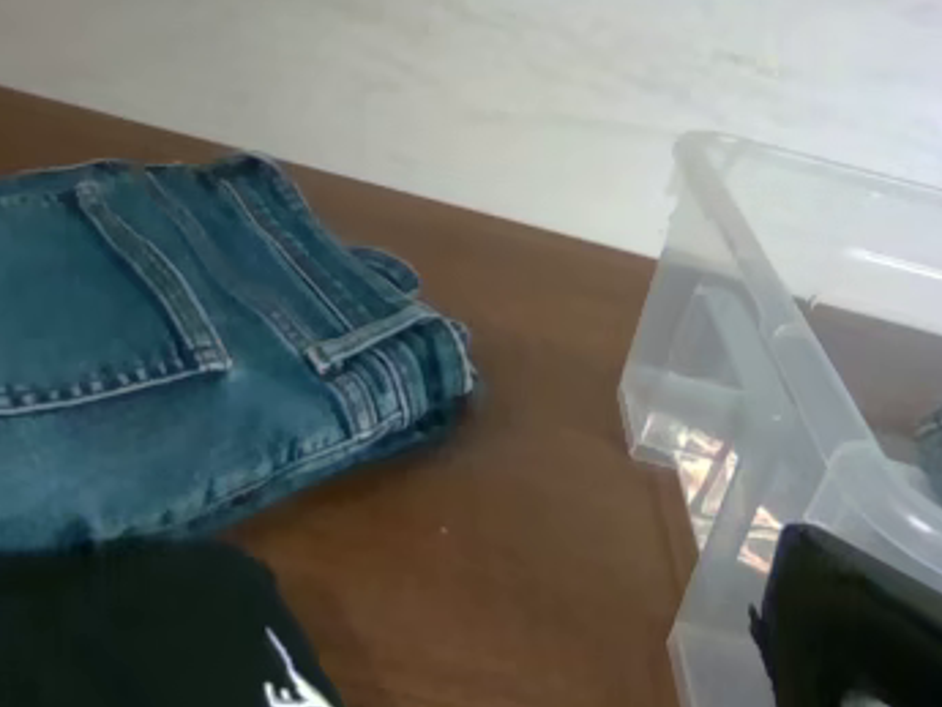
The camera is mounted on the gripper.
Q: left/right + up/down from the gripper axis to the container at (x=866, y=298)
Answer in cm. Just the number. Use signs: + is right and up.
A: (25.2, -13.0)
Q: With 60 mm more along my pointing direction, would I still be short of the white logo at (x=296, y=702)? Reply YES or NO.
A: YES.
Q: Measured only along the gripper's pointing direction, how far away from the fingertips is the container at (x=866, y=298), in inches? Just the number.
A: 12.0
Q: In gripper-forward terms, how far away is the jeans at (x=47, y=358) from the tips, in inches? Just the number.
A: 7.6
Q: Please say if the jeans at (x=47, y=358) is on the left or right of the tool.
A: left
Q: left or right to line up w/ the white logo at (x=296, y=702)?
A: left
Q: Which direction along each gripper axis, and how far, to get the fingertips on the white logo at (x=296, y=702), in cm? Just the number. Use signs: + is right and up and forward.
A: (-1.3, -14.0, 9.2)
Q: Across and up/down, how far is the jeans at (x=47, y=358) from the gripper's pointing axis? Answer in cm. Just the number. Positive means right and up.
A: (-10.4, -9.4)
